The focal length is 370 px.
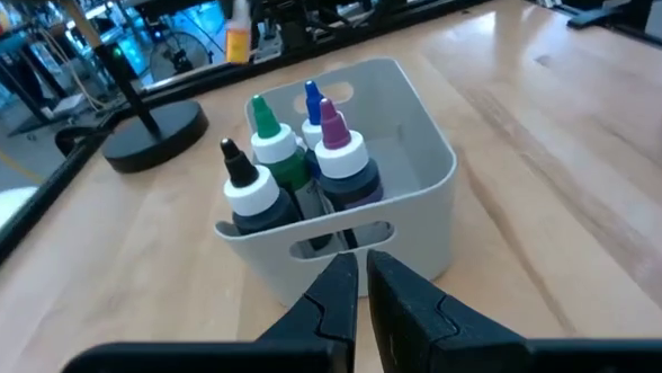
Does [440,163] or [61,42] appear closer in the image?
[440,163]

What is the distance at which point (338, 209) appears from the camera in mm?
215

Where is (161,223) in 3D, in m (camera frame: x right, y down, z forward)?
(-0.180, 0.039, 0.380)

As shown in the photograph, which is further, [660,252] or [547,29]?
[547,29]

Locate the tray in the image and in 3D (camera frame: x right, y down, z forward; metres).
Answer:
[417, 225], at (0.047, 0.022, 0.199)

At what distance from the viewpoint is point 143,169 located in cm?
49.2

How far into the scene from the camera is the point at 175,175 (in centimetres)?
45.6

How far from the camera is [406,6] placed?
68.8 cm

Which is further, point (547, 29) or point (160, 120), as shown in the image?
point (160, 120)

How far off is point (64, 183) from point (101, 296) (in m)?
0.300

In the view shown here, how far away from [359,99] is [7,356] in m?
0.374

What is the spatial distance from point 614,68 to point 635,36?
0.253ft

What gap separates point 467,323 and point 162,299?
291mm

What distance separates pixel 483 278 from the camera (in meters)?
0.233

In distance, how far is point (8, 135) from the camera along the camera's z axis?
3901 mm

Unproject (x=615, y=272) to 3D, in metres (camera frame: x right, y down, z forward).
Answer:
(0.166, 0.050, 0.213)

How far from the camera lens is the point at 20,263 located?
395mm

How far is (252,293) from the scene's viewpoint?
274mm
